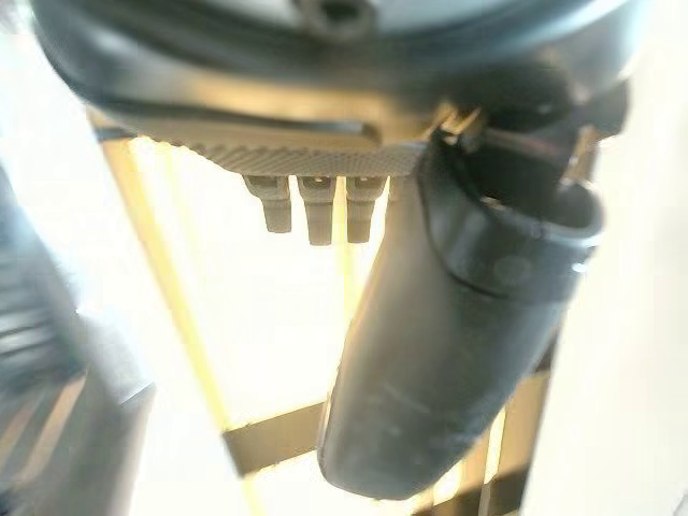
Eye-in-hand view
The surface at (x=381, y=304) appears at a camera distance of 6.6cm.
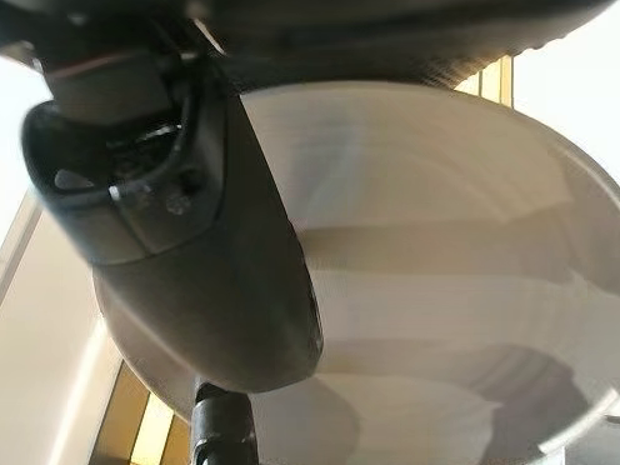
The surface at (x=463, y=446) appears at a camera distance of 12.7cm.
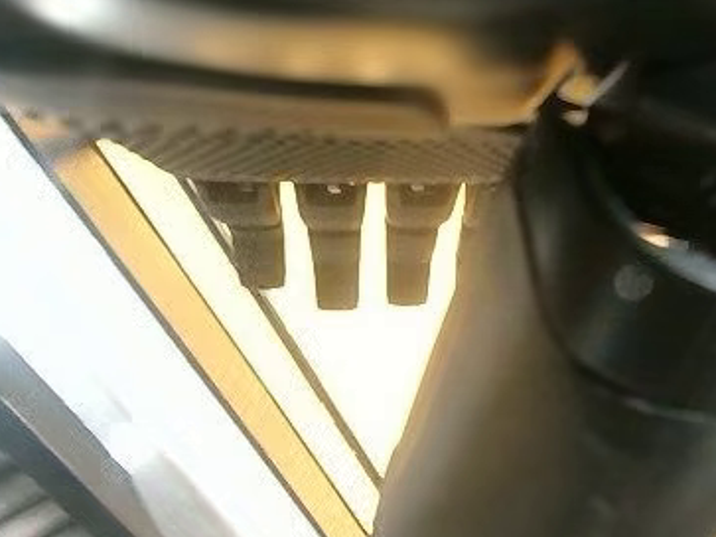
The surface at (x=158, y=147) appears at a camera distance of 7.1cm.
